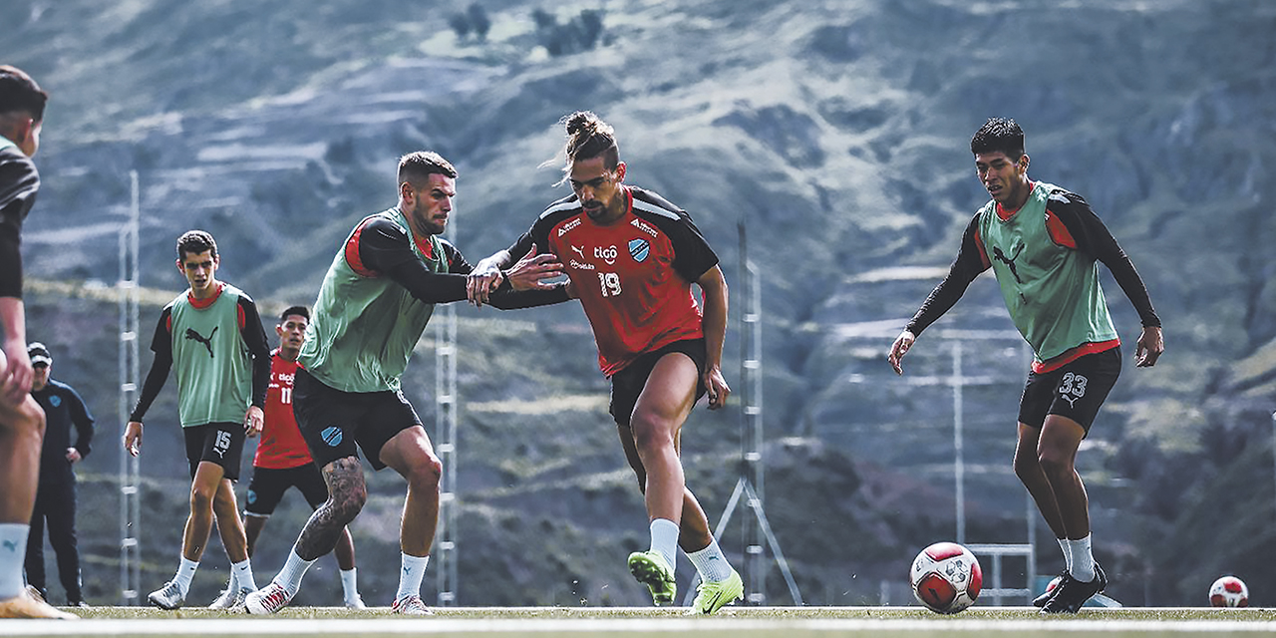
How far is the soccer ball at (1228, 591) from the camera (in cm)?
2721.9
